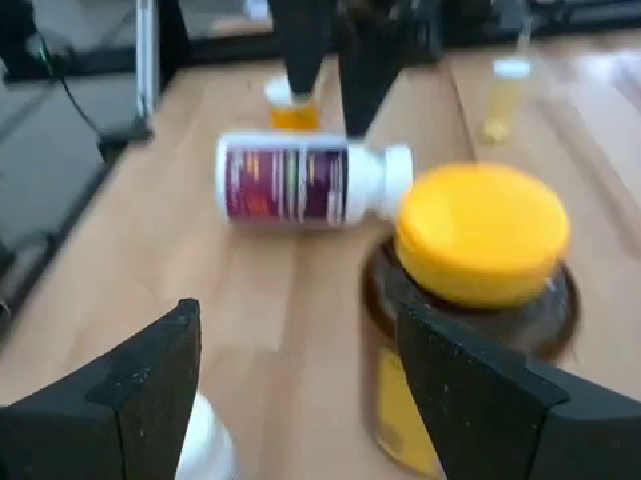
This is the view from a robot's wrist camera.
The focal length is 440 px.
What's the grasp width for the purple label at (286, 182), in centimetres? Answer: Roughly 4.7 cm.
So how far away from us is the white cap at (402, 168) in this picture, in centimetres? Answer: Roughly 27.9 cm.
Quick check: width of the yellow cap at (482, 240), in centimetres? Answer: Roughly 4.4 cm.
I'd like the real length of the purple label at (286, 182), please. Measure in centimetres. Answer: Roughly 7.7 cm.
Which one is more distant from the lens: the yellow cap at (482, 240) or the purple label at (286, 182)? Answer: The purple label.
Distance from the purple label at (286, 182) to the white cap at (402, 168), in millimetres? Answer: Roughly 76 mm.
